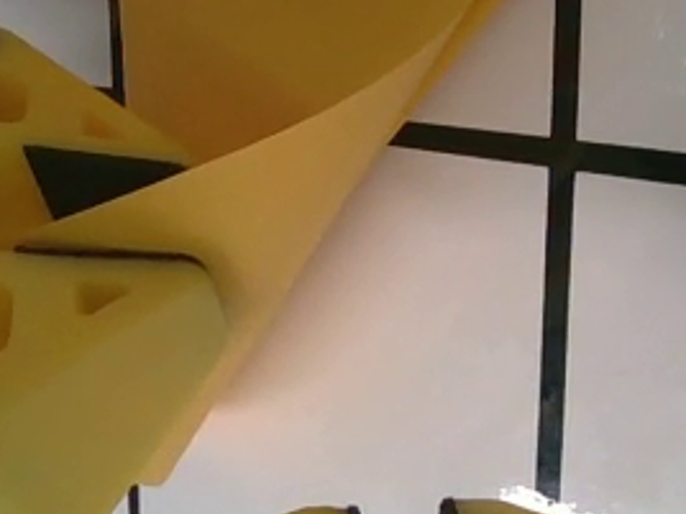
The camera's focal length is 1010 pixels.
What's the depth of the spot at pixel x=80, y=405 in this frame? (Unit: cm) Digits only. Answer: 10.7
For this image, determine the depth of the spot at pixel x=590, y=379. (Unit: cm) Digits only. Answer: 13.5
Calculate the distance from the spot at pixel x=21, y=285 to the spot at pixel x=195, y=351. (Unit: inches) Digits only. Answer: 0.9
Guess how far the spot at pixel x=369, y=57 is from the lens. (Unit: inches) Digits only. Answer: 6.0
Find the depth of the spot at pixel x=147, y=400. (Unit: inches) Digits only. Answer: 4.6
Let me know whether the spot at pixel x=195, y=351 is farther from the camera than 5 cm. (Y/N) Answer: Y
